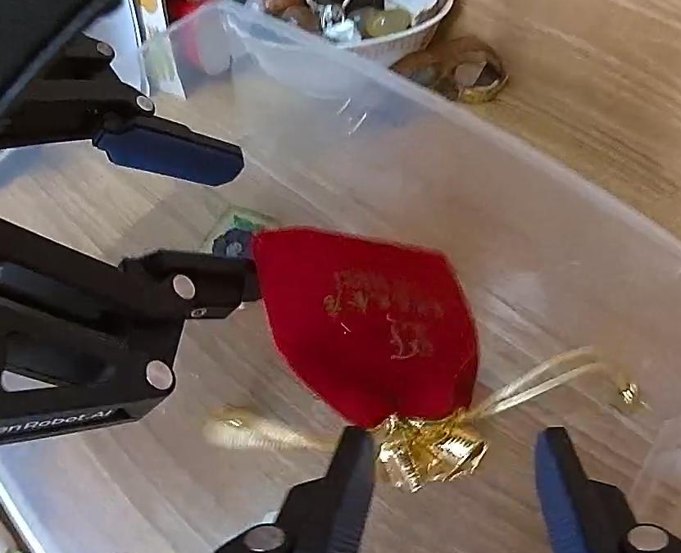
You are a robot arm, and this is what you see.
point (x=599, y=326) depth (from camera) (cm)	15.2
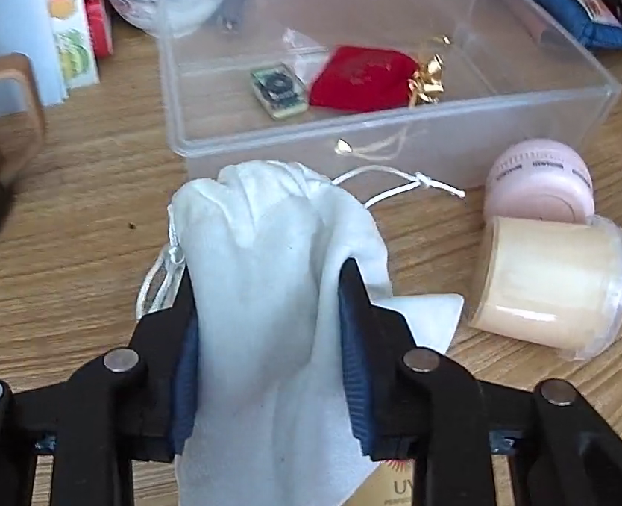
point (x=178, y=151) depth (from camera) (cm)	16.2
